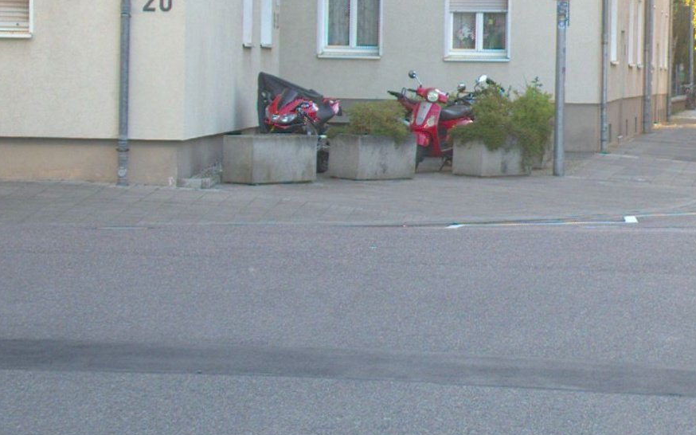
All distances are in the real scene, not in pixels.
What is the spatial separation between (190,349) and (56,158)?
18088 millimetres

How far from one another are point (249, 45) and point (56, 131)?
183 inches

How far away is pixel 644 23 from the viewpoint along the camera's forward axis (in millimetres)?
53773

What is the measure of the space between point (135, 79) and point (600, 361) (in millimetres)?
18046

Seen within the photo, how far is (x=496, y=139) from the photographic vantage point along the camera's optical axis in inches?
1461

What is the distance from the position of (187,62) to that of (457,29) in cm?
1679

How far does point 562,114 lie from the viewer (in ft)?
133

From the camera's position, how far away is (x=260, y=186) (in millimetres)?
33580

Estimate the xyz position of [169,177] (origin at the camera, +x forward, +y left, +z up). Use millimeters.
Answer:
(32713, 2127, 482)

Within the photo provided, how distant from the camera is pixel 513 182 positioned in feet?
118

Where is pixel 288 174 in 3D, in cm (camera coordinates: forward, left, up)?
(3366, 73, 52)

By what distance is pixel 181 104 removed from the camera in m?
32.5

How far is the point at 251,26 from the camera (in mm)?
36642

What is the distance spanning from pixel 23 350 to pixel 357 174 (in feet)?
68.4

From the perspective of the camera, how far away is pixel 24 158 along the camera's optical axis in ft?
108

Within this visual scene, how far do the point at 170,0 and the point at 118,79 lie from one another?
112cm

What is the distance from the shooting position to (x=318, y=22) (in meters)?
49.1

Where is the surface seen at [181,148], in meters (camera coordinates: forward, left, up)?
(32.69, 1.98, 0.82)
